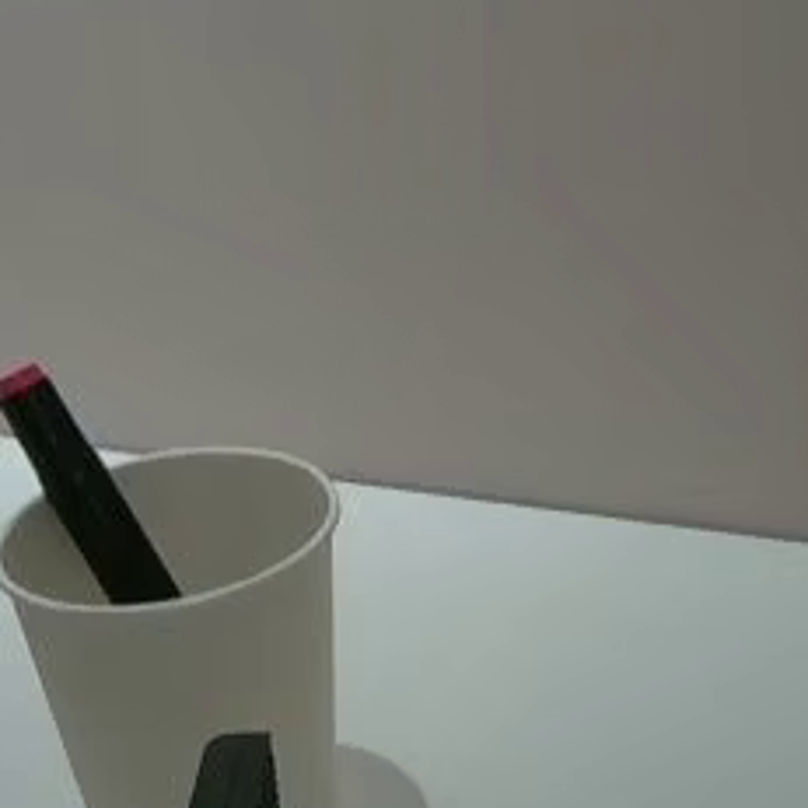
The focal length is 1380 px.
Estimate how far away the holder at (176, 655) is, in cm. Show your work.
True size ~ 7.3 cm
Edge pixels: (43, 694), (334, 694)
Size in the image = 334 - 43 = 291 px
Depth = focal length * true size / size in the image = 1380 * 7.3 / 291 = 34.6 cm
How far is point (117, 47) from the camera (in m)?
0.588
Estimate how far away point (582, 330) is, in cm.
56.1
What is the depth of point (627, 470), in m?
0.579
